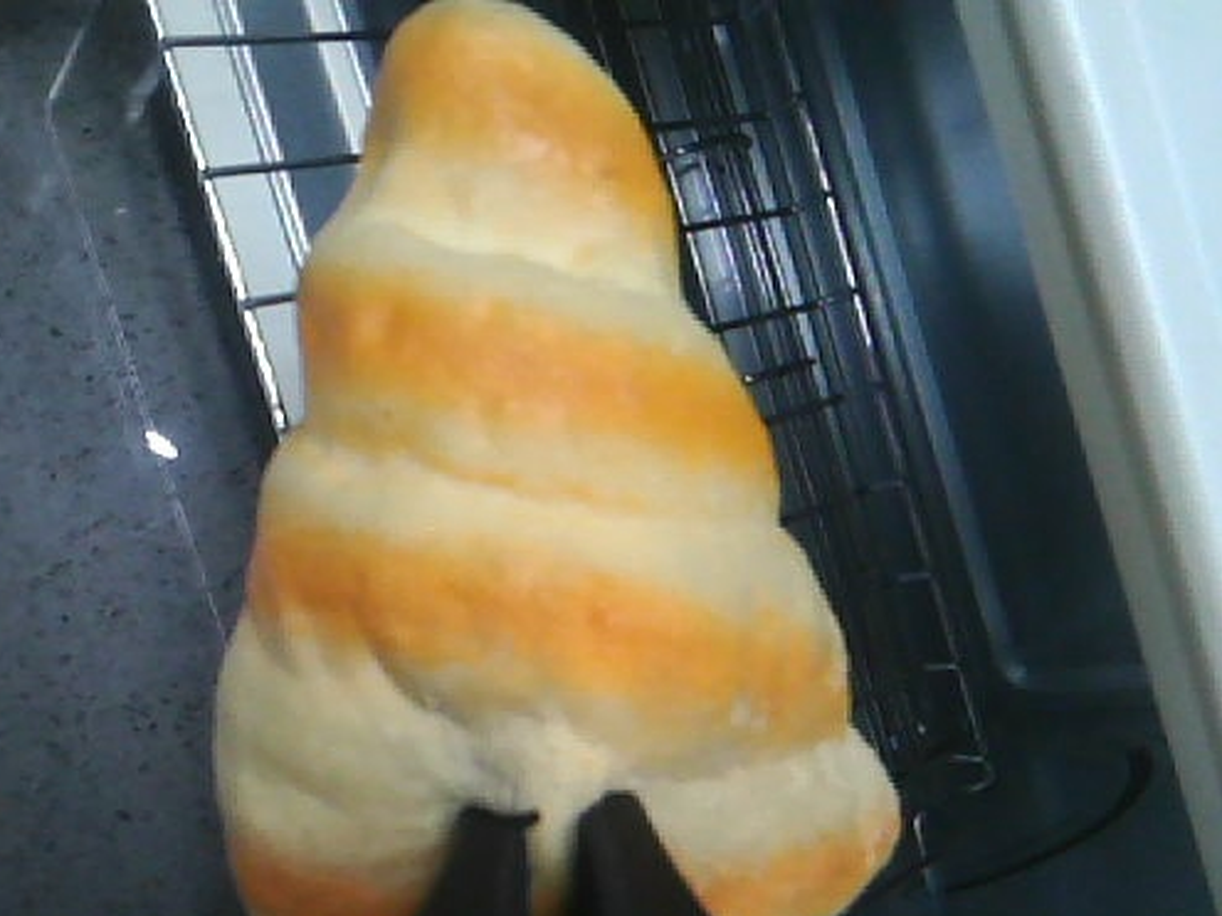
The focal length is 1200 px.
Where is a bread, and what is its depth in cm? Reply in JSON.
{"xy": [534, 593], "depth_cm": 11.3}
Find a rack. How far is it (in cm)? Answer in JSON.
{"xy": [275, 80], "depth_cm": 25.6}
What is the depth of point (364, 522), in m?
0.117
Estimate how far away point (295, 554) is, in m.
0.120
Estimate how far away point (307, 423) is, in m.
0.129
